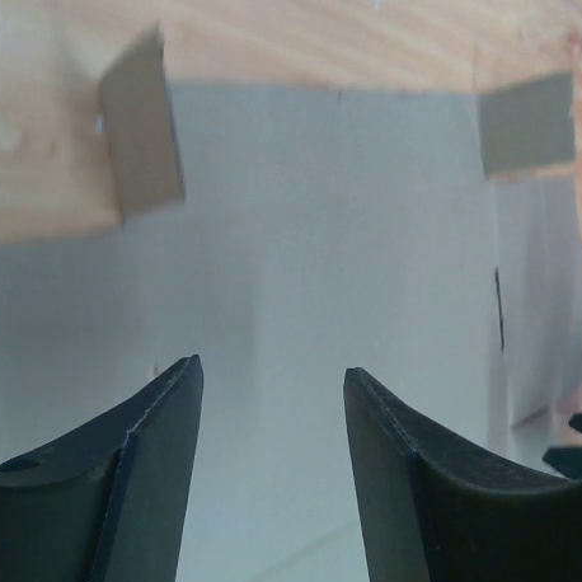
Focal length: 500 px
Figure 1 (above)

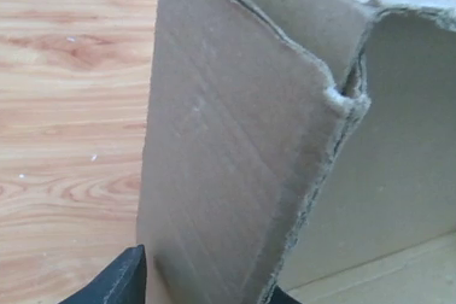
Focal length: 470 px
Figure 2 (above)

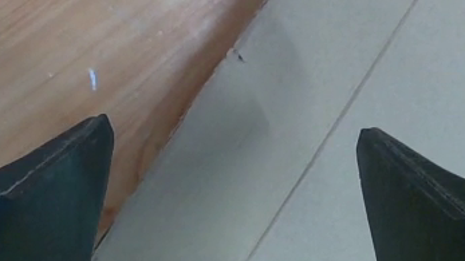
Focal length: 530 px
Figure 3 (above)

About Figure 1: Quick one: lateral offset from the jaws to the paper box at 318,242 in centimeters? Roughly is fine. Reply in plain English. Just about 2 cm to the right.
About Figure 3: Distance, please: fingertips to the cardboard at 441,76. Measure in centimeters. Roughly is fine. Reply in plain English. My estimate: 11 cm.
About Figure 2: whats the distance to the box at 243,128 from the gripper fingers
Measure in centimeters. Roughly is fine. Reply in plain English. About 7 cm from the box at 243,128.
